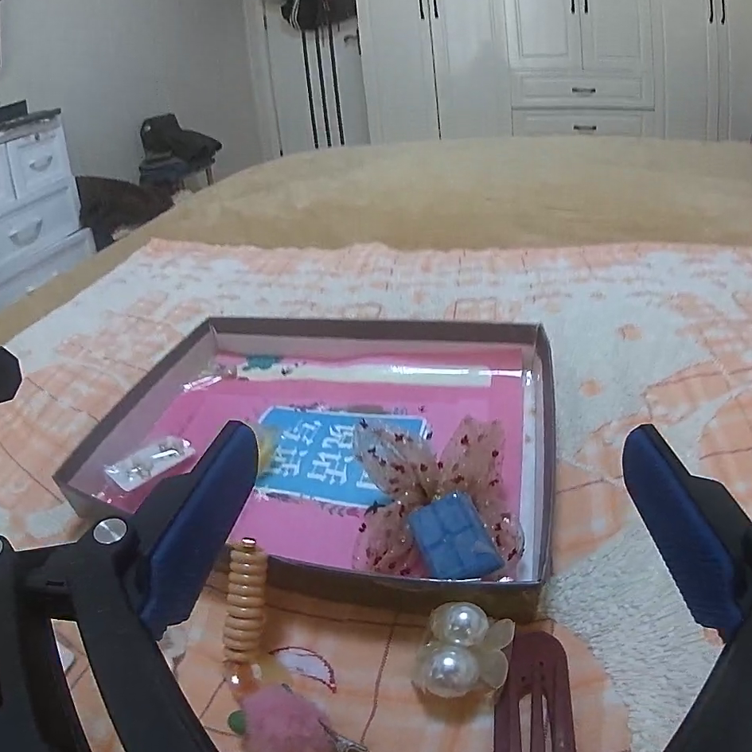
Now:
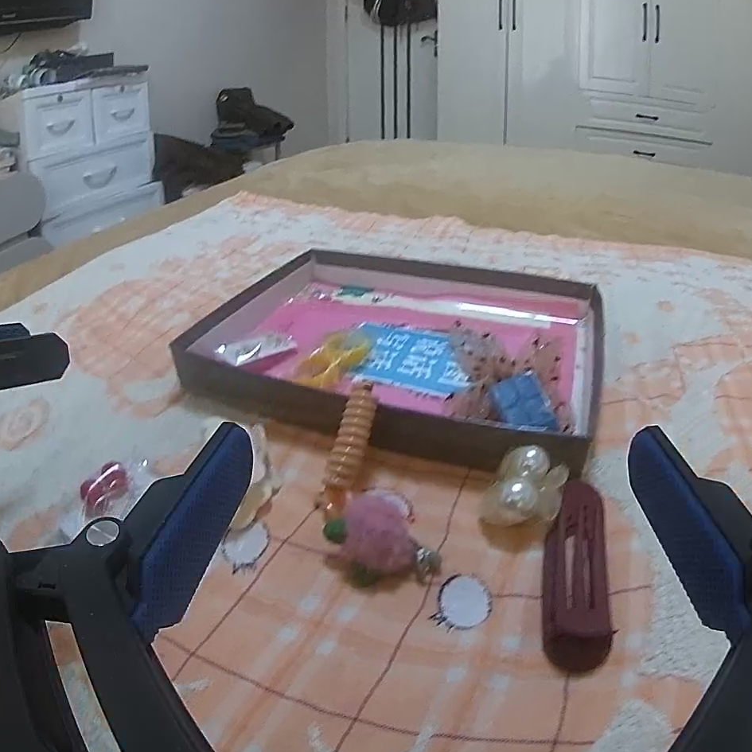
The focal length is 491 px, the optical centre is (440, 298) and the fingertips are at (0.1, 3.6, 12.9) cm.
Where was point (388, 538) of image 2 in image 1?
[296, 744]
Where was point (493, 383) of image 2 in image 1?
[414, 507]
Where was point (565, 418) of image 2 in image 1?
[510, 539]
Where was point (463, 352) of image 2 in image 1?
[374, 460]
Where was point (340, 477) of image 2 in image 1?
[240, 651]
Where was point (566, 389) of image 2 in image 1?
[511, 487]
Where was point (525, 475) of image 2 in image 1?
[459, 643]
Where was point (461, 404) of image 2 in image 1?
[379, 531]
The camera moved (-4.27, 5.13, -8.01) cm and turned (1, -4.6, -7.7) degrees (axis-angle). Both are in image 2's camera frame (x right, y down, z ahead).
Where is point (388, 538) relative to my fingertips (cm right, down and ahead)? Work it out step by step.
In image 1: (296, 744)
Lens distortion: too large to triangulate
Estimated depth ≈ 20.1 cm
Right of the camera ≈ -2.3 cm
Down from the camera ≈ 10.8 cm
From the fingertips = (right, down, depth) - fingertips = (-2.3, 10.8, 20.1) - (0.1, 3.6, 12.9) = (-2.4, 7.2, 7.2) cm
Is that point where the fingertips would close? no
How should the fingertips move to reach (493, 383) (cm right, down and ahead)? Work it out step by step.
In image 1: (414, 507)
Lens distortion: small
Corrected for the turn = (414, 507) rotated by (-1, 4.6, 7.7) degrees = (425, 514)
Parallax in y = 514 - 383 = 131 px
Pixels from centre = 514 - 298 = 216 px
Depth = (focal length · move down - pixels from centre · move ahead) / parallax = (491 · 5.13 - 216 · (-8.01)) / 131 = (2518.83 - (-1730.16)) / 131 = 4248.99 / 131 = 32.4 cm
Right of the camera = (x - centre x) · depth / focal length = (493 - 440) · 32.4 / 491 = 3.5 cm
Down from the camera = (y - centre y) · depth / focal length = (383 - 298) · 32.4 / 491 = 5.6 cm
From the fingertips = (right, down, depth) - fingertips = (3.5, 5.6, 32.4) - (0.1, 3.6, 12.9) = (3.4, 2.0, 19.5) cm
Is that point where the fingertips would close? no
